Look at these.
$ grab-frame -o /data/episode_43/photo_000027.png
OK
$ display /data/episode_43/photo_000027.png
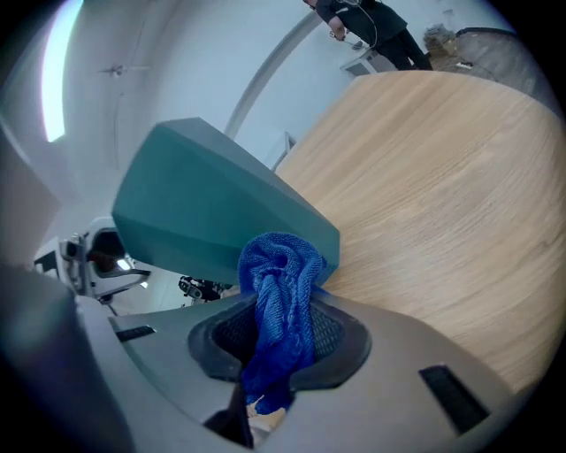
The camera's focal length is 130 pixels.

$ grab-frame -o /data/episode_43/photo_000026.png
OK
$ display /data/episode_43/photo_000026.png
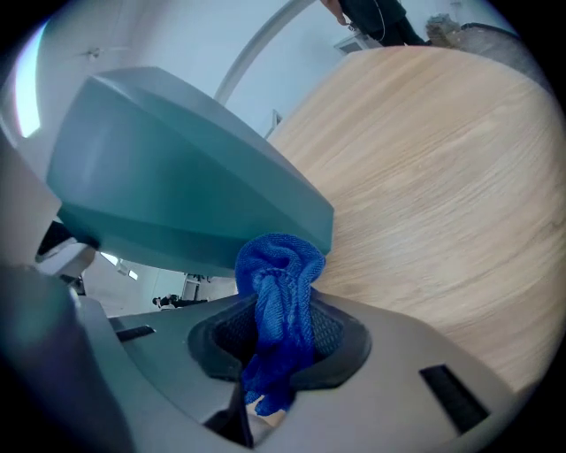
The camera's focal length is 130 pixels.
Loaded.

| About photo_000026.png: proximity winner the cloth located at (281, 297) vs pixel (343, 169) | the cloth located at (281, 297) |
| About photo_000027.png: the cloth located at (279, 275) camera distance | 93 mm |
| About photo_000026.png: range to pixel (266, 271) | 91 mm |
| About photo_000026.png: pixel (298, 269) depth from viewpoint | 91 mm |
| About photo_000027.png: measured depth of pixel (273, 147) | 1808 mm |
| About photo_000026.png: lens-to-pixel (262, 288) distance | 83 mm |
